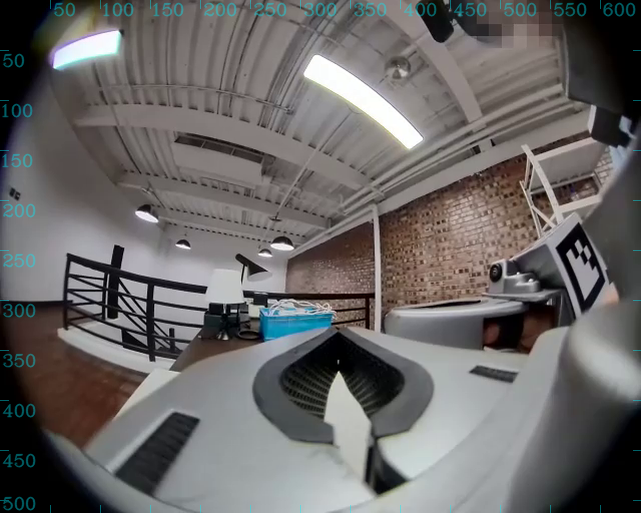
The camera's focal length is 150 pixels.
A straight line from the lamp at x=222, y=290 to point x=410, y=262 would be 2.12 meters long.
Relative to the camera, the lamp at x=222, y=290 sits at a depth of 0.63 meters.
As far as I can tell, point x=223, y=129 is 1.24 meters from the camera.
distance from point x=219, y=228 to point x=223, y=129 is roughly 3.35 meters
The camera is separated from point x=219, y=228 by 3.84 meters.
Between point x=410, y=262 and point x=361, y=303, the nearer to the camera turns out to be point x=410, y=262.
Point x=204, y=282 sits 4.02 meters from the camera.
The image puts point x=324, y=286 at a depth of 3.66 meters.
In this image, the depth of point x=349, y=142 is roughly 1.74 meters.
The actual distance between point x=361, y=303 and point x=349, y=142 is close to 2.48 meters.
